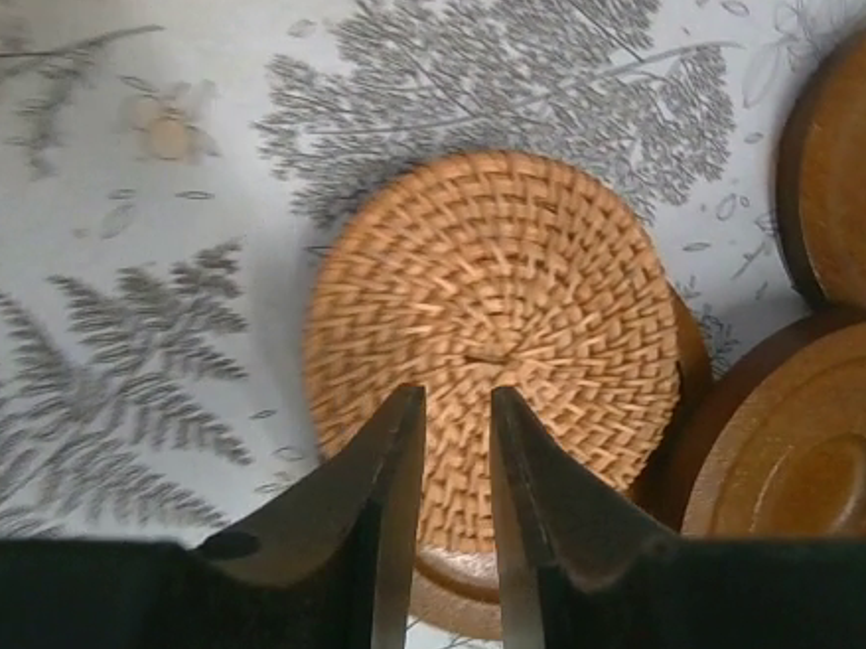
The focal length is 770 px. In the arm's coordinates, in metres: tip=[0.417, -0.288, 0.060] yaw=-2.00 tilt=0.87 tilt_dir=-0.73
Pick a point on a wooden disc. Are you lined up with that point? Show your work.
Wooden disc: at (833, 431)
Where the gripper would land if lowered straight down: (408, 374)
Gap right in the image ≈ 0.121 m
Gap up in the image ≈ -0.021 m
Image right, in the arm's axes = (cos(yaw), sin(yaw)) = (cos(-2.00), sin(-2.00)) = (-0.416, -0.909)
Image up, in the arm's axes = (-sin(yaw), cos(yaw)) = (0.909, -0.416)
Move = gap right × image right + gap up × image up = 0.121 × (-0.416, -0.909) + (-0.021) × (0.909, -0.416) = (-0.069, -0.101) m
Goal = tip + move = (0.417, -0.288) + (-0.069, -0.101) = (0.348, -0.389) m
Length of the move = √((-0.069)² + (-0.101)²) = 0.122 m
Lined up (within 0.02 m)? 0.122 ≥ 0.02, so no
